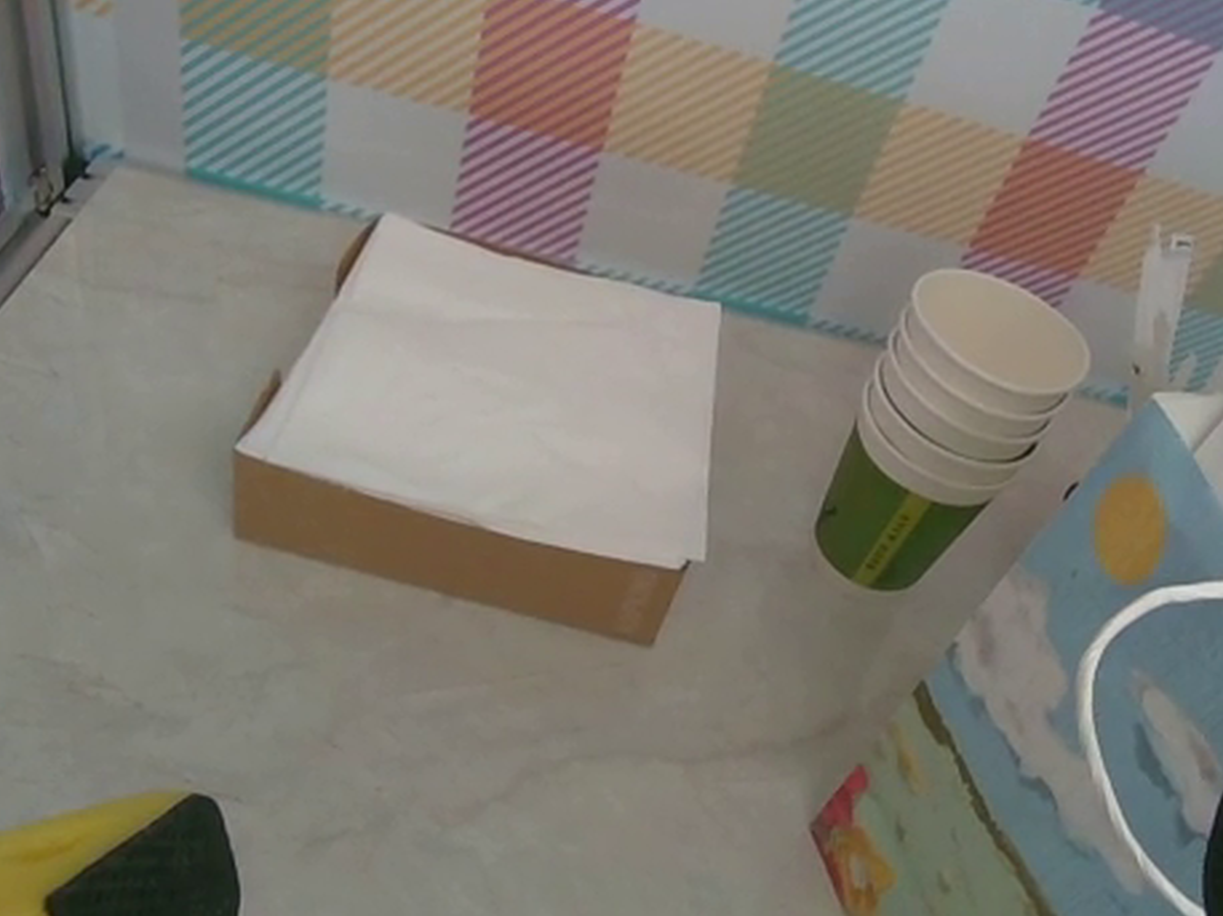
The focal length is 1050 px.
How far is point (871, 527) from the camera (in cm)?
53.3
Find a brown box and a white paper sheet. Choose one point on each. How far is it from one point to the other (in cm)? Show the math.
Brown box: pixel (303, 514), depth ≈ 46.6 cm
White paper sheet: pixel (522, 399), depth ≈ 51.8 cm
Difference in the image plane ≈ 10.3 cm
Depth difference = 51.8 - 46.6 = 5.2 cm
Distance = sqrt(difference in the image plane^2 + depth difference^2) = sqrt(10.3^2 + 5.2^2) = 11.5 cm
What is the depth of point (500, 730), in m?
0.457
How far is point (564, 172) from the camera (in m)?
0.695
